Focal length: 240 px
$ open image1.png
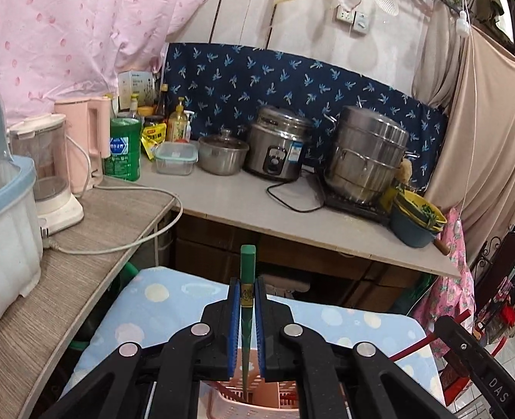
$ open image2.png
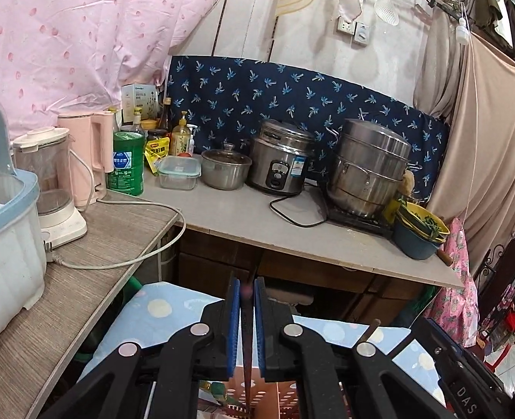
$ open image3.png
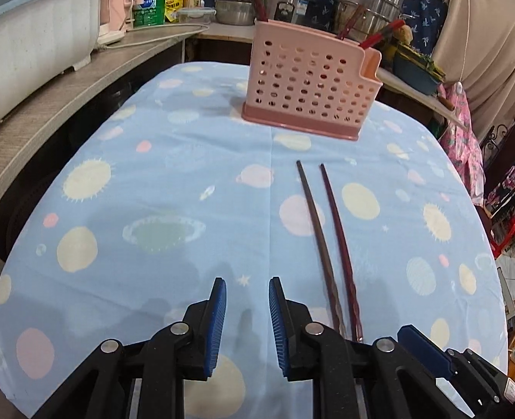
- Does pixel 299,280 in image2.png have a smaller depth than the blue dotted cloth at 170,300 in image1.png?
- No
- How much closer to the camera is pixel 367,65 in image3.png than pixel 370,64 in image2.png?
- 0.663 m
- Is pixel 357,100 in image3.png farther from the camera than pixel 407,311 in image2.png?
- No
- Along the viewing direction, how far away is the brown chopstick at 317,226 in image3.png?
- About 0.222 m
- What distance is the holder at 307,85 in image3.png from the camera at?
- About 0.273 m
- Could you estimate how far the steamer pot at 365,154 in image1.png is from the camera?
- About 0.714 m
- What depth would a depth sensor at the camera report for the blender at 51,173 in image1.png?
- About 0.387 m
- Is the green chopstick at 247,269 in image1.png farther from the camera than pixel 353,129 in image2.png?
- No
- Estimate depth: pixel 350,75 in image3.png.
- About 0.256 m
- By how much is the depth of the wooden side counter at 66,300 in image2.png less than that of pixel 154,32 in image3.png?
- 0.206 m
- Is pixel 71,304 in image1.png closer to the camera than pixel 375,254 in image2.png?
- Yes
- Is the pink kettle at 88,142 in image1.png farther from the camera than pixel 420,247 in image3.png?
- Yes
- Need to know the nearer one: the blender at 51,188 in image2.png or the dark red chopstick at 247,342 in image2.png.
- The dark red chopstick
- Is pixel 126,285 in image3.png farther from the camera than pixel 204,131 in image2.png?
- No
